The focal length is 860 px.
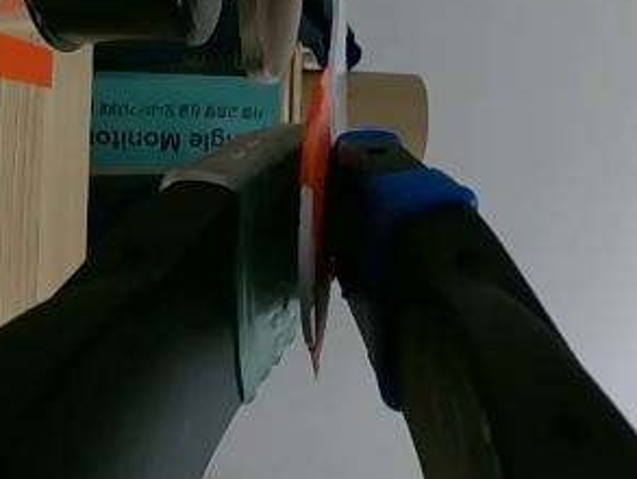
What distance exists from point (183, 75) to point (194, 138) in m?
0.04

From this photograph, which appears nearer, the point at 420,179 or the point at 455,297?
the point at 455,297

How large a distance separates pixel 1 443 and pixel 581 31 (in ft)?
3.50

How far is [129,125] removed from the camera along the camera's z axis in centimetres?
58.4

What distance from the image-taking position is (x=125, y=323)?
0.08 meters

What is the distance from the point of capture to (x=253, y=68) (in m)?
0.13

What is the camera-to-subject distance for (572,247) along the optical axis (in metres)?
1.36

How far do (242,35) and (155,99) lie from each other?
47.1 centimetres

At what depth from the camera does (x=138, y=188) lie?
559mm

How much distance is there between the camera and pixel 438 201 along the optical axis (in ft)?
0.34

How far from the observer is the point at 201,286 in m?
0.09

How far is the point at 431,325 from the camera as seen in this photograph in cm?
8.8

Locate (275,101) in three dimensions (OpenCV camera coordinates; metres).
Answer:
(-0.030, -0.097, 0.593)

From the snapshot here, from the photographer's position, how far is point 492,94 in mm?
1126

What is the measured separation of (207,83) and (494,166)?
2.395ft

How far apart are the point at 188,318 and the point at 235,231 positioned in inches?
0.57

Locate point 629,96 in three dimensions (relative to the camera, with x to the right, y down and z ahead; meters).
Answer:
(0.421, -0.192, 1.107)

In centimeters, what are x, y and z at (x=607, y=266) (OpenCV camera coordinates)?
(48.1, 4.6, 139.2)

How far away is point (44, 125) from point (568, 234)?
104.4 centimetres
